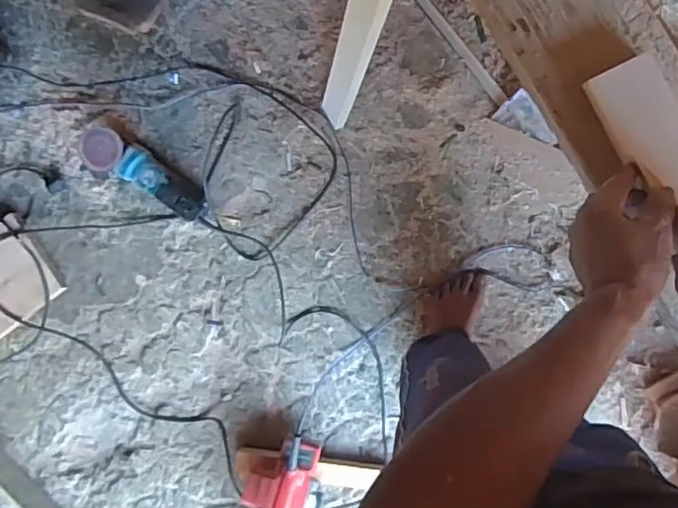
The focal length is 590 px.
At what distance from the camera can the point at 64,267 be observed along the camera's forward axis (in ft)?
4.489

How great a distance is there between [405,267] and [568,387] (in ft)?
2.885

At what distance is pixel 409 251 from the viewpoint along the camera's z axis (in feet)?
4.131

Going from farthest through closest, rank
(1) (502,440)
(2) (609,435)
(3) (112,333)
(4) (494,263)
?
(3) (112,333), (4) (494,263), (2) (609,435), (1) (502,440)

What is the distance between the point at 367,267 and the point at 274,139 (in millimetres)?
344

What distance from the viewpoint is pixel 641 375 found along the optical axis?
1163 mm

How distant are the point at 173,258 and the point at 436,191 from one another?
1.937 feet

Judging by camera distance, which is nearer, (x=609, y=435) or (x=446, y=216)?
(x=609, y=435)

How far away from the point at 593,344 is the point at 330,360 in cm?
92.4

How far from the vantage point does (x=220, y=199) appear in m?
1.313

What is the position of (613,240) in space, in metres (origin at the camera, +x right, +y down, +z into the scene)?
(0.215, -0.010, 0.442)

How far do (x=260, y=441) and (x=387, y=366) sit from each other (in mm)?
307

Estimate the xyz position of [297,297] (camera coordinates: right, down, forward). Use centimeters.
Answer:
(-8.4, 8.9, 130.0)

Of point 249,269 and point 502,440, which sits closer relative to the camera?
point 502,440

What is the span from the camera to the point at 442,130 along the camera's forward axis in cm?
123.4

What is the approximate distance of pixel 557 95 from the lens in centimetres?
55.0

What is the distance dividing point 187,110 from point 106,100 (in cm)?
17.7

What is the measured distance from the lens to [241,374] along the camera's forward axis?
4.383 ft

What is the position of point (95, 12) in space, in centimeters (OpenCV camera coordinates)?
(-54.5, -54.7, 135.4)

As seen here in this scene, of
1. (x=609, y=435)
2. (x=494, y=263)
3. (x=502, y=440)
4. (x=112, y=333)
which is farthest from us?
(x=112, y=333)

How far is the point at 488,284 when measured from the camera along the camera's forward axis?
1234 mm

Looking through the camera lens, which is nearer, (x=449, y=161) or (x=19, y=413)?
(x=449, y=161)

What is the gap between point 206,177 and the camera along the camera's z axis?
4.305 ft
